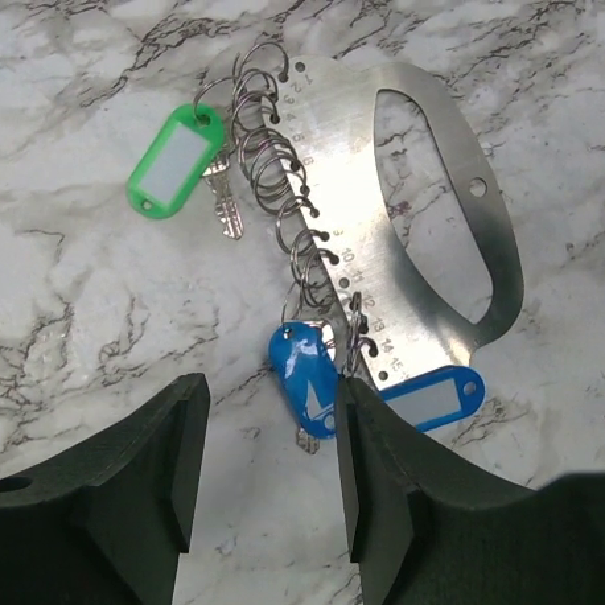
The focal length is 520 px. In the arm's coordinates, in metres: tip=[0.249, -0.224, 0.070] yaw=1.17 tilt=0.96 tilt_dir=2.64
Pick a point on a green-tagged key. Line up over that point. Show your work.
Green-tagged key: at (164, 178)
Going straight down, the gripper lands at: (257, 382)
Offset right in the image ≈ -0.036 m
Offset up in the image ≈ 0.078 m
Image right, in the arm's axes = (cos(yaw), sin(yaw)) = (cos(1.17), sin(1.17)) = (0.390, 0.921)
Image up, in the arm's axes = (-sin(yaw), cos(yaw)) = (-0.921, 0.390)
Move = offset right × image right + offset up × image up = -0.036 × (0.390, 0.921) + 0.078 × (-0.921, 0.390) = (-0.086, -0.003) m
Goal = tip + move = (0.249, -0.224) + (-0.086, -0.003) = (0.163, -0.227) m
Length of the move = √((-0.086)² + (-0.003)²) = 0.086 m
Lined up before moving (within 0.02 m)? 0.086 ≥ 0.02, so no
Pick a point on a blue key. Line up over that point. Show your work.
Blue key: at (308, 375)
Going straight down, the gripper lands at: (257, 382)
Offset right in the image ≈ 0.020 m
Offset up in the image ≈ 0.002 m
Image right, in the arm's axes = (cos(yaw), sin(yaw)) = (cos(1.17), sin(1.17)) = (0.390, 0.921)
Image up, in the arm's axes = (-sin(yaw), cos(yaw)) = (-0.921, 0.390)
Move = offset right × image right + offset up × image up = 0.020 × (0.390, 0.921) + 0.002 × (-0.921, 0.390) = (0.006, 0.019) m
Goal = tip + move = (0.249, -0.224) + (0.006, 0.019) = (0.255, -0.205) m
Length of the move = √(0.006² + 0.019²) = 0.01992 m
Lined up before moving (within 0.02 m)? 0.01992 < 0.02, so yes
